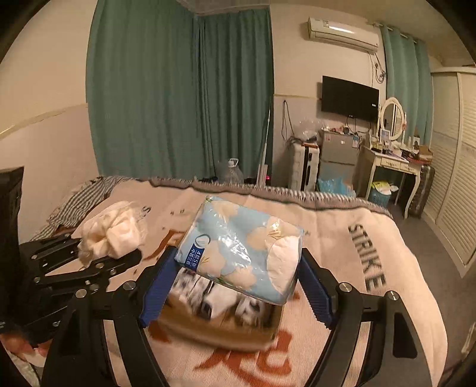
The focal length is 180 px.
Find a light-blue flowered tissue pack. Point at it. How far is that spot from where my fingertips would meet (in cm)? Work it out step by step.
Where the fingertips would meet: at (238, 250), depth ~ 12.9 cm
Light-blue flowered tissue pack: at (241, 247), depth ~ 10.1 cm
Forward = object depth - fingertip depth = 10.1 - 12.9 = -2.8 cm
Right of the fingertips ~ 0.1 cm
Down from the fingertips ~ -1.0 cm
Total distance = sqrt(forward**2 + right**2 + down**2) = sqrt((-2.8)**2 + 0.1**2 + (-1.0)**2) = 3.0 cm
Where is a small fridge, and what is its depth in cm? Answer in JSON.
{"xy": [336, 158], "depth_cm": 159.5}
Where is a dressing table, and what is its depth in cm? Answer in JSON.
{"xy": [389, 160], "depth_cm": 135.5}
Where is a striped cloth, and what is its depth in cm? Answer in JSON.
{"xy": [83, 193], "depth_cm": 66.3}
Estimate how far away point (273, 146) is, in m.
2.079
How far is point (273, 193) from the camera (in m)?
0.669
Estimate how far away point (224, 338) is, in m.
0.207
